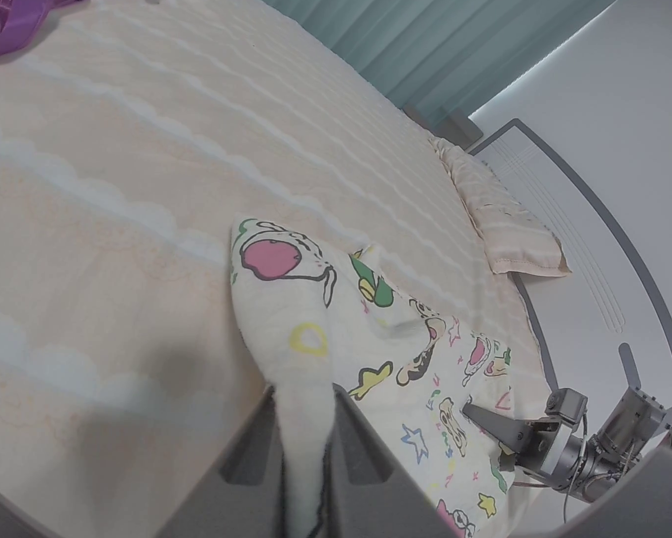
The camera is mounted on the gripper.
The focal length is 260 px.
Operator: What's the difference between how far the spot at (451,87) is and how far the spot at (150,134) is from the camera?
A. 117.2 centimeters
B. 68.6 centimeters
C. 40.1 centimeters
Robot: A
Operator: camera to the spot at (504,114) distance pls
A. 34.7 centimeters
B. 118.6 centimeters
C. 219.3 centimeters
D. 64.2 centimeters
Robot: B
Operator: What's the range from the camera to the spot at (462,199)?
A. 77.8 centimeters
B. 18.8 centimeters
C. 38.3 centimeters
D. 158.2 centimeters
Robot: A
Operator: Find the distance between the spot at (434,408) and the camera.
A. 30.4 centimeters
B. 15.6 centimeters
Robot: B
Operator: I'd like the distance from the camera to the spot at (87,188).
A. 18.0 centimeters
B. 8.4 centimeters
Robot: B
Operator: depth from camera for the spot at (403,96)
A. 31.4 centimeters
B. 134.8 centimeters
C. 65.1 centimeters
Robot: B
